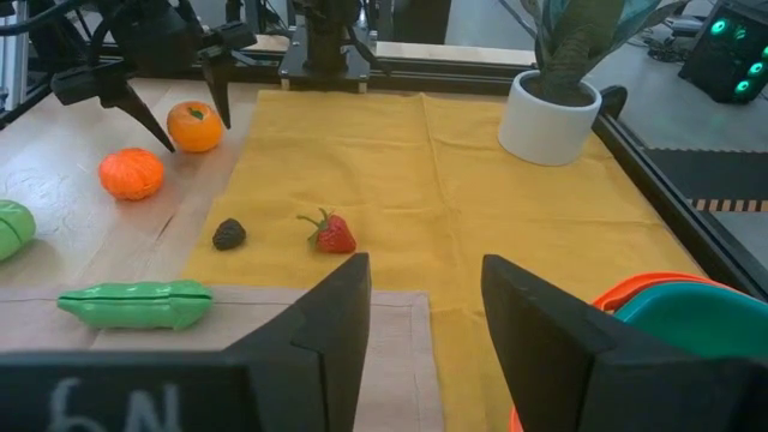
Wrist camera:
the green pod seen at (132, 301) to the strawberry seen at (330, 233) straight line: 6in
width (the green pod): 1in
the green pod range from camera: 10in
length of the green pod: 4in
